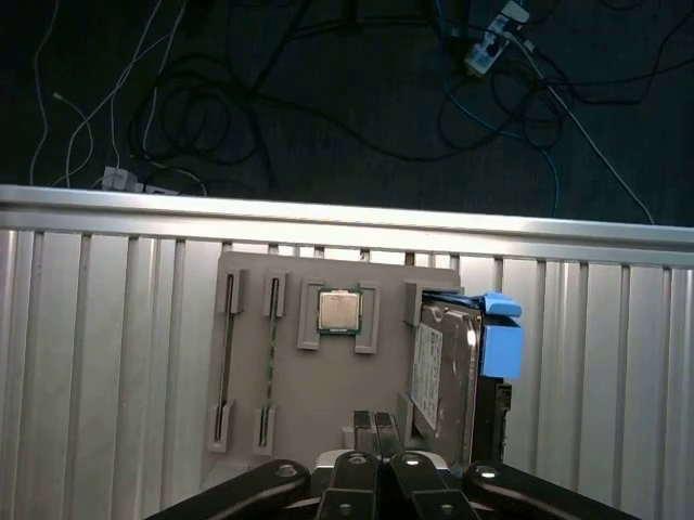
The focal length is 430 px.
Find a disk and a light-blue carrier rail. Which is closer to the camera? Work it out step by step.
Disk: at (437, 373), depth ≈ 27.3 cm
Light-blue carrier rail: at (499, 338), depth ≈ 21.6 cm
Compare the depths: 21.6 < 27.3
Closer: light-blue carrier rail
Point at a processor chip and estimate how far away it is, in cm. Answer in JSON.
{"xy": [337, 313], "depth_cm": 35.2}
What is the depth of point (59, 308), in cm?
35.9
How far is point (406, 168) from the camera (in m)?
1.22
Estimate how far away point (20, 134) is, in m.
1.19
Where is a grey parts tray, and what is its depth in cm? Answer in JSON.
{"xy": [249, 368], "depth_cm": 35.9}
